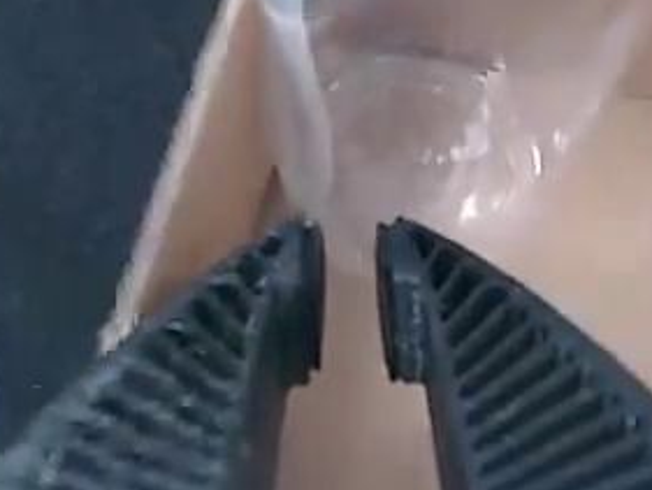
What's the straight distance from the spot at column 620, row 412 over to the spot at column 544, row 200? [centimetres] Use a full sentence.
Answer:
Measured in 3D, the distance from the spot at column 620, row 412 to the spot at column 544, row 200 is 6.9 centimetres.
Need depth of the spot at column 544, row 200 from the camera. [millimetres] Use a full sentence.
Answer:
Measured from the camera, the spot at column 544, row 200 is 162 millimetres away.
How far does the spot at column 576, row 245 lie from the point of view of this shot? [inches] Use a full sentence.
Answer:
Looking through the camera, the spot at column 576, row 245 is about 6.3 inches away.
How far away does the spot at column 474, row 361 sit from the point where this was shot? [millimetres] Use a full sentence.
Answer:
The camera is separated from the spot at column 474, row 361 by 108 millimetres.
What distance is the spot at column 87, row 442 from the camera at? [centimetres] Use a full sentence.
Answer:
The camera is separated from the spot at column 87, row 442 by 9.9 centimetres.
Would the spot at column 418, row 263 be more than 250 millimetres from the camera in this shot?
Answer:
no
